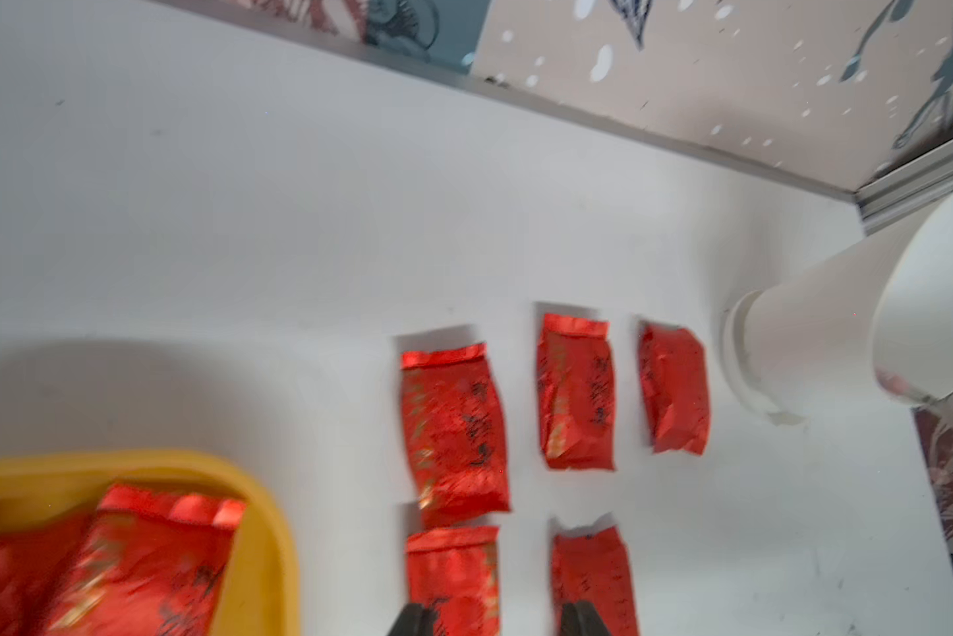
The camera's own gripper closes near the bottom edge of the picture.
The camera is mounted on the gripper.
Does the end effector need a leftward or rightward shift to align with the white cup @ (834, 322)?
Right.
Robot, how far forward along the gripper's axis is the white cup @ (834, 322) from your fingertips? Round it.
~23 cm.
